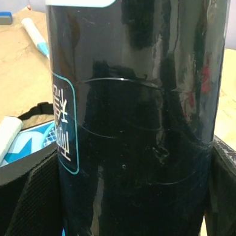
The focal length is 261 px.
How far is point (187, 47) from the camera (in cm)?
7.4
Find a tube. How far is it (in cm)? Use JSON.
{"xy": [139, 66], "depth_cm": 7.1}
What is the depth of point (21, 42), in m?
0.655
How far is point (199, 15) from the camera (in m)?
0.073
